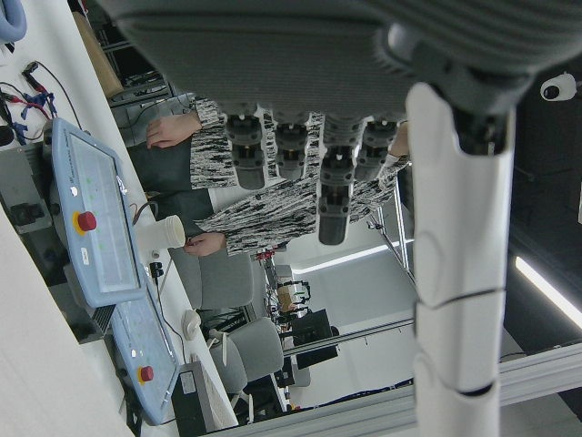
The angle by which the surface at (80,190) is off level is 2°.
